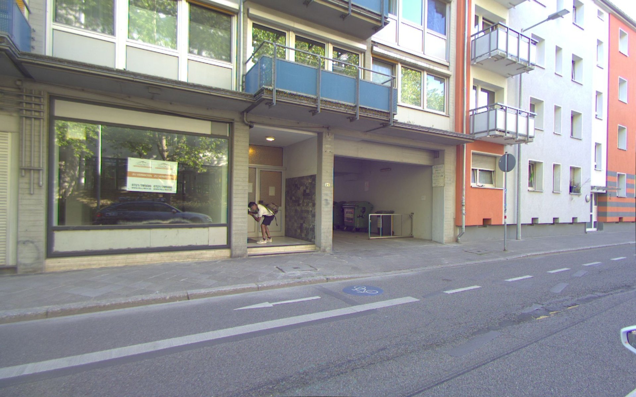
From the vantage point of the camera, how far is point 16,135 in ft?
20.0

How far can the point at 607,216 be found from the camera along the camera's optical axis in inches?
751

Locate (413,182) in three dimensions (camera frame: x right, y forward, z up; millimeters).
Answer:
(3872, 13553, 752)

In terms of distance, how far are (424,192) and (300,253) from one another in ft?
21.6

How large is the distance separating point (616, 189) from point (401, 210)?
16.1 metres

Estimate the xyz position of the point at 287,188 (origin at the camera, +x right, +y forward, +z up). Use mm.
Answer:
(-1155, 11297, 427)

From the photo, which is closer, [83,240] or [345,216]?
[83,240]

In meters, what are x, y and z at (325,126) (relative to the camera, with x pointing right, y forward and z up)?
(0.14, 9.58, 2.11)

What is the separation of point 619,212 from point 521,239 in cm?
1210

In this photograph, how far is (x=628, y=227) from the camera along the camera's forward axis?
20297 mm

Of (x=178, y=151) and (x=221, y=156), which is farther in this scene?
(x=178, y=151)

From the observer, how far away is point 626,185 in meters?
20.5

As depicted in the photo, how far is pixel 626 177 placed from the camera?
20.5m

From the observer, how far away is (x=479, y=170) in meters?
13.6

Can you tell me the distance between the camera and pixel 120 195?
62.1ft

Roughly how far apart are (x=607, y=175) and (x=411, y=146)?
15020 millimetres

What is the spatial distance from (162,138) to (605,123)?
23052 mm

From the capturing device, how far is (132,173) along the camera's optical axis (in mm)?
7178

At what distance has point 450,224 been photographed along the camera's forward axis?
12332 mm

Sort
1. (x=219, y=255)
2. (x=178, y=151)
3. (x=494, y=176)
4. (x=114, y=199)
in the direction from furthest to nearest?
(x=114, y=199) → (x=494, y=176) → (x=178, y=151) → (x=219, y=255)

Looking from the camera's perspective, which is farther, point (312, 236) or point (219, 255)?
point (312, 236)

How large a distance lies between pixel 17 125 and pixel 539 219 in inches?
729

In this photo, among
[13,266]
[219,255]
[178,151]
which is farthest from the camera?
[178,151]
